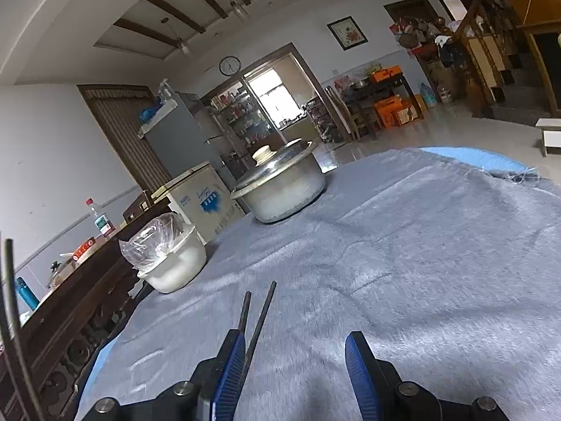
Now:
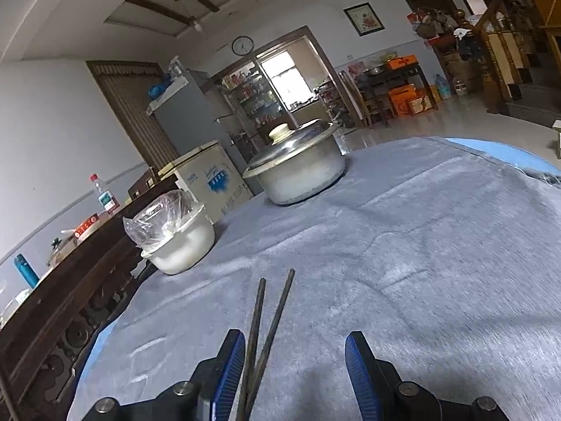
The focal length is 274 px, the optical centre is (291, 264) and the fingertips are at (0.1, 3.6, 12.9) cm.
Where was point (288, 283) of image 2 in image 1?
[270, 294]
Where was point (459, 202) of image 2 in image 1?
[427, 209]
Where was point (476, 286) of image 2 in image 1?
[436, 284]
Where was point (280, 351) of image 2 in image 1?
[262, 354]
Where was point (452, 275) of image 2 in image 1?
[414, 276]
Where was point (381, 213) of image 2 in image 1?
[355, 225]
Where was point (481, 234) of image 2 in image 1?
[444, 236]
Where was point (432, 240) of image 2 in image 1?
[398, 246]
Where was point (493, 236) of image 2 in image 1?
[456, 237]
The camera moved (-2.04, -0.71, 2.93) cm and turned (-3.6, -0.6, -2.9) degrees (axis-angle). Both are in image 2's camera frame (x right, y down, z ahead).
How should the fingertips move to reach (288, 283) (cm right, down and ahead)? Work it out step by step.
Same point in image 1: (270, 294)
Lens distortion: small
Without the rotation = (270, 294) rotated by (3.6, 0.6, 2.9) degrees = (272, 276)
Parallax in x = 272 − 288 = -16 px
Pixels from centre = 272 − 291 = -19 px
Depth = (focal length × move right − pixels from centre × move ahead) ÷ parallax = (274 × (-2.04) − (-19) × 2.93) ÷ (-16) = (-558.96 − (-55.67)) ÷ (-16) = -503.29 ÷ (-16) = 31.5 cm
Right of the camera = (x − centre x) × depth ÷ focal length = (288 − 291) × 31.5 ÷ 274 = -0.3 cm
Down from the camera = (y − centre y) × depth ÷ focal length = (283 − 264) × 31.5 ÷ 274 = 2.2 cm
From the fingertips = (right, down, depth) − fingertips = (-0.3, 2.2, 31.5) − (0.1, 3.6, 12.9) = (-0.4, -1.4, 18.6) cm
Is that point where the fingertips would close? no
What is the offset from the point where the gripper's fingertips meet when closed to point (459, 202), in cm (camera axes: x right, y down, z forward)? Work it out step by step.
Same point in image 1: (427, 209)
Lens distortion: too large to triangulate
Depth ≈ 25.9 cm
Right of the camera ≈ 18.9 cm
Down from the camera ≈ -6.9 cm
From the fingertips = (right, down, depth) − fingertips = (18.9, -6.9, 25.9) − (0.1, 3.6, 12.9) = (18.8, -10.5, 13.0) cm
Is that point where the fingertips would close? no
